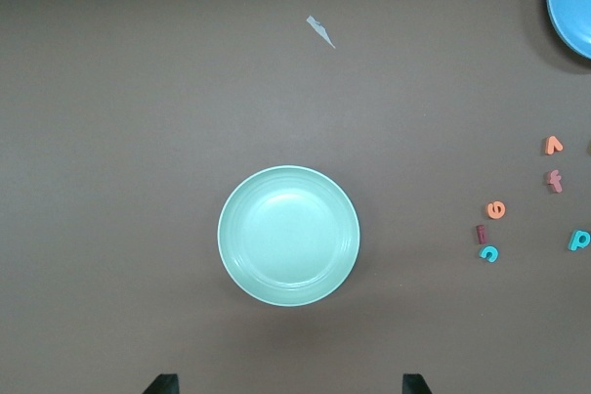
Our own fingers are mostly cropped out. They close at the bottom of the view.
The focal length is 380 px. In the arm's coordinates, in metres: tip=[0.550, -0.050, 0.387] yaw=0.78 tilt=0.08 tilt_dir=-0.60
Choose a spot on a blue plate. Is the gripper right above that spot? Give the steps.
Blue plate: at (287, 230)
Spot straight below the gripper: (304, 238)
Offset right in the image ≈ -0.024 m
Offset up in the image ≈ 0.013 m
Image right, in the arm's axes = (cos(yaw), sin(yaw)) = (cos(0.78), sin(0.78)) = (0.711, 0.703)
Image up, in the arm's axes = (-sin(yaw), cos(yaw)) = (-0.703, 0.711)
Move = offset right × image right + offset up × image up = -0.024 × (0.711, 0.703) + 0.013 × (-0.703, 0.711) = (-0.026, -0.008) m
New position = tip + move = (0.550, -0.050) + (-0.026, -0.008) = (0.524, -0.058) m
Length of the move = √((-0.026)² + (-0.008)²) = 0.027 m
Lined up (within 0.02 m)? 0.027 ≥ 0.02, so no
